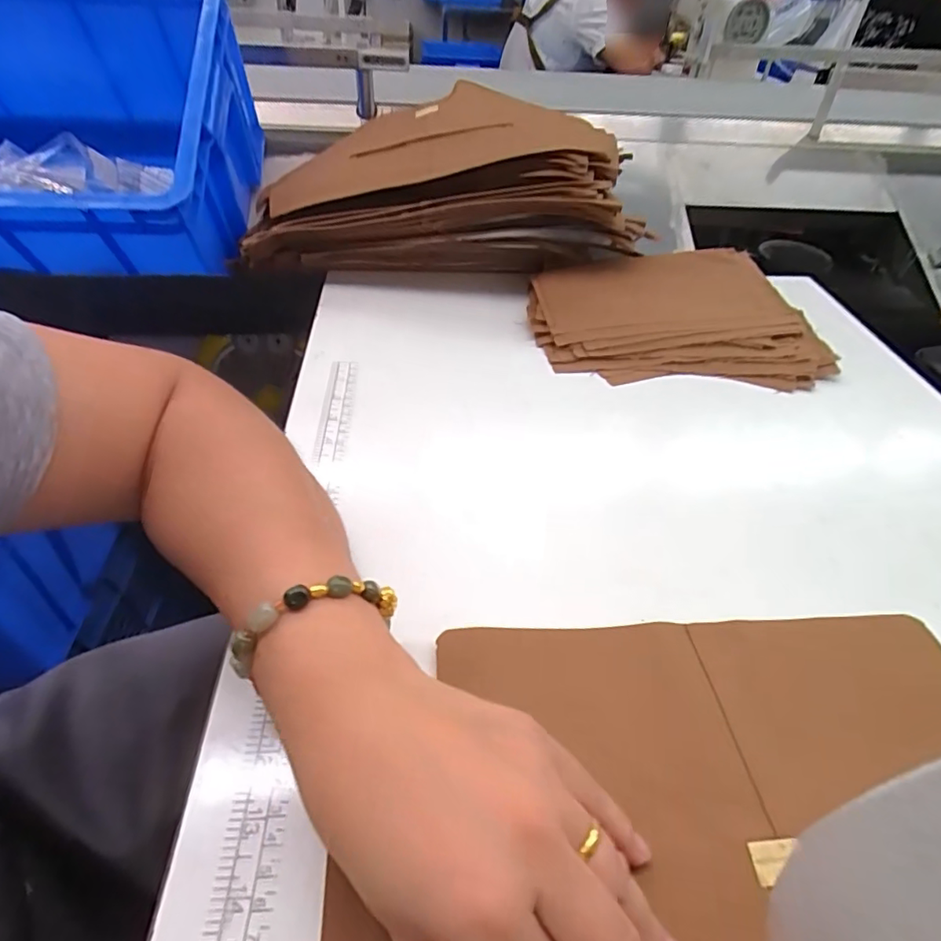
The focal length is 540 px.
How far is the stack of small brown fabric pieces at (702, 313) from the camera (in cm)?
50.2
